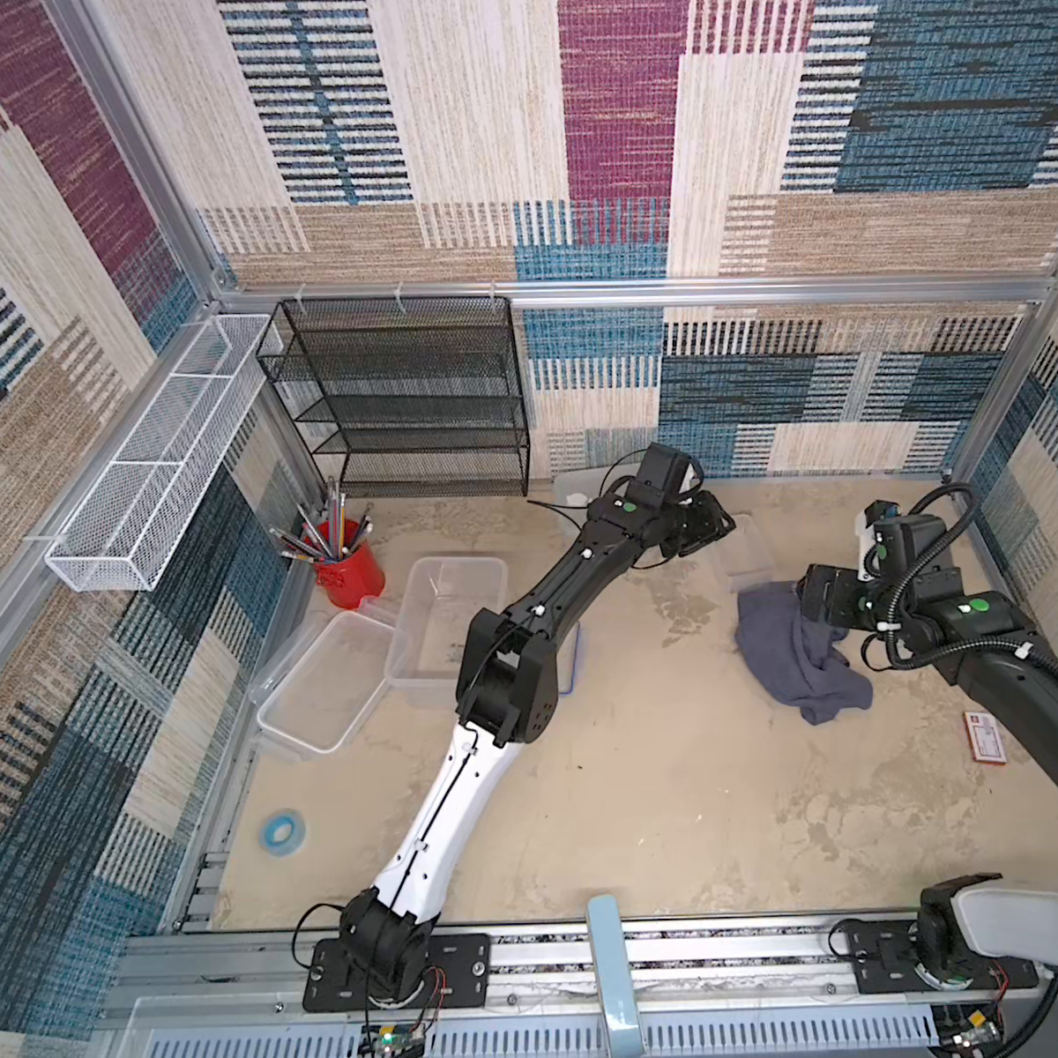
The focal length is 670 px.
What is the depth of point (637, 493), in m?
0.842
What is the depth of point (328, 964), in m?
0.751
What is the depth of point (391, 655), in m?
0.900
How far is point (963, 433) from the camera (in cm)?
119.1
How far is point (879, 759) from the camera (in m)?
0.905
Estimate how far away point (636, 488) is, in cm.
84.2
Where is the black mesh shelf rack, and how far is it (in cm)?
(404, 406), 113.7 cm
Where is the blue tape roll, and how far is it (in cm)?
(282, 833), 84.7 cm
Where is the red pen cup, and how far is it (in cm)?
(349, 577), 100.5 cm
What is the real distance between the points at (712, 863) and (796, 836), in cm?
11.4
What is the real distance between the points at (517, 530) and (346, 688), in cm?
37.6
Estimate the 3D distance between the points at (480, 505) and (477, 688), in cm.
58.3
